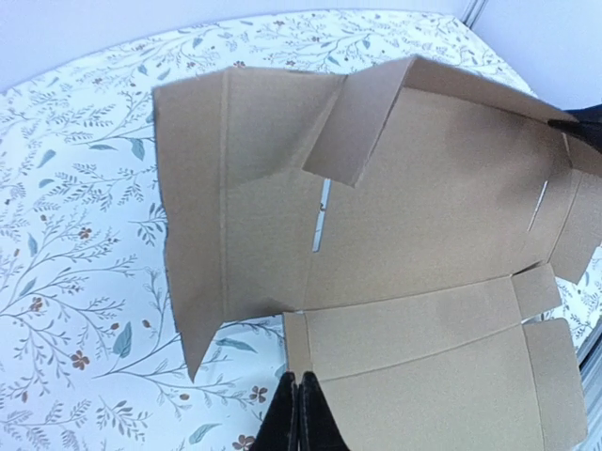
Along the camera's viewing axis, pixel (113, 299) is 25.4cm out.
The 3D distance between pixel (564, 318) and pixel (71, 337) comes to 56.0cm.
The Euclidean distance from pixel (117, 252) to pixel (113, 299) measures 4.7cm.
